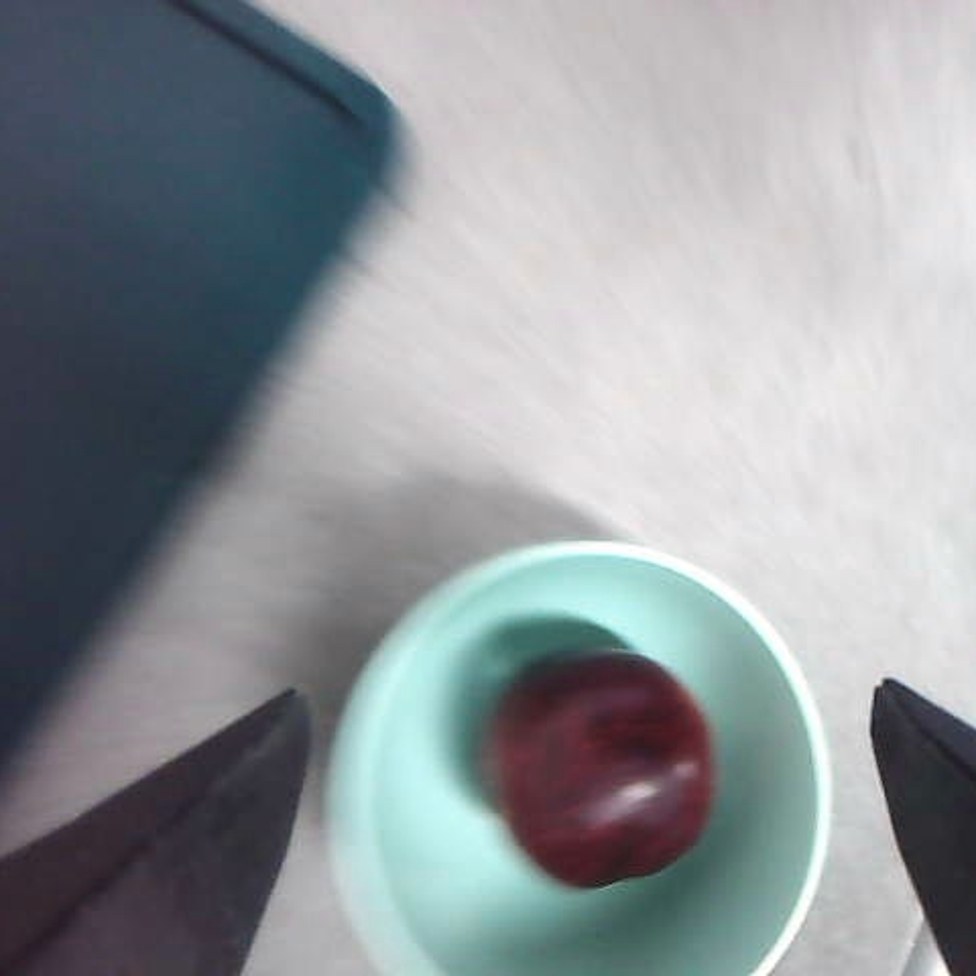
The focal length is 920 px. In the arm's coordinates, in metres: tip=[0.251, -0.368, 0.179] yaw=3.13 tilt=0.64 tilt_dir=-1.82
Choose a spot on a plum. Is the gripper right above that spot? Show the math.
Plum: at (604, 765)
Where the gripper would land: (520, 721)
Error right in the image ≈ 0.020 m
Error up in the image ≈ -0.011 m
Image right, in the arm's axes = (cos(yaw), sin(yaw)) = (cos(3.13), sin(3.13)) = (-1.000, 0.012)
Image up, in the arm's axes = (-sin(yaw), cos(yaw)) = (-0.012, -1.000)
Move = error right × image right + error up × image up = 0.020 × (-1.000, 0.012) + (-0.011) × (-0.012, -1.000) = (-0.020, 0.011) m
Goal = tip + move = (0.251, -0.368) + (-0.020, 0.011) = (0.231, -0.357) m
Length of the move = √((-0.020)² + 0.011²) = 0.023 m
Lined up (within 0.02 m)? 0.023 ≥ 0.02, so no
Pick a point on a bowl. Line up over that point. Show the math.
Bowl: at (393, 759)
Where the gripper would land: (520, 721)
Error right in the image ≈ -0.032 m
Error up in the image ≈ -0.009 m
Image right, in the arm's axes = (cos(yaw), sin(yaw)) = (cos(3.13), sin(3.13)) = (-1.000, 0.012)
Image up, in the arm's axes = (-sin(yaw), cos(yaw)) = (-0.012, -1.000)
Move = error right × image right + error up × image up = -0.032 × (-1.000, 0.012) + (-0.009) × (-0.012, -1.000) = (0.032, 0.009) m
Goal = tip + move = (0.251, -0.368) + (0.032, 0.009) = (0.283, -0.359) m
Length of the move = √(0.032² + 0.009²) = 0.033 m
Already lined up (within 0.02 m)? 0.033 ≥ 0.02, so no
